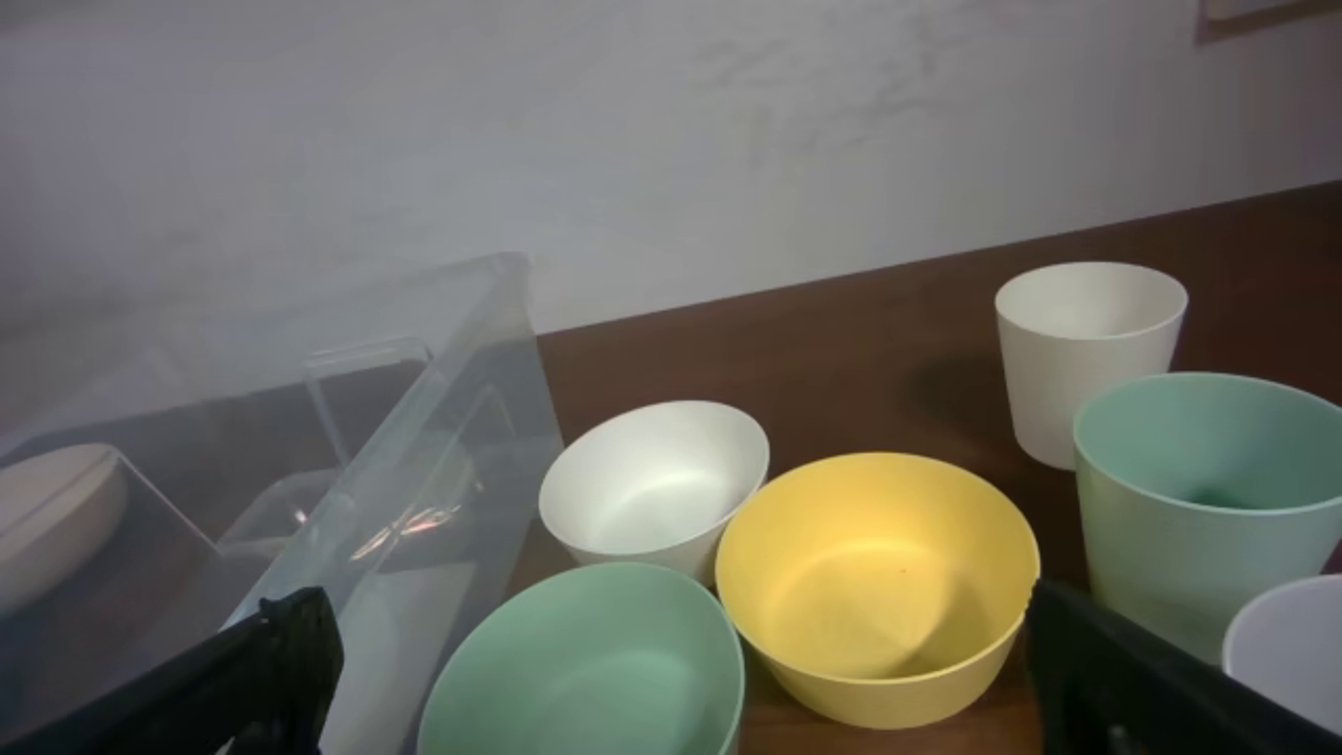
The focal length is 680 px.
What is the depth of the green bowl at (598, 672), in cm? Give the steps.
Actual size ≈ 11.5 cm
Edges: (451, 658), (741, 658)
Apparent size = 741 - 451 = 290 px
Depth = focal length * actual size / apparent size = 680 * 11.5 / 290 = 27.0 cm
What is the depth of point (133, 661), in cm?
38.1
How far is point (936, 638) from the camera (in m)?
0.274
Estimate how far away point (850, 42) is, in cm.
51.1
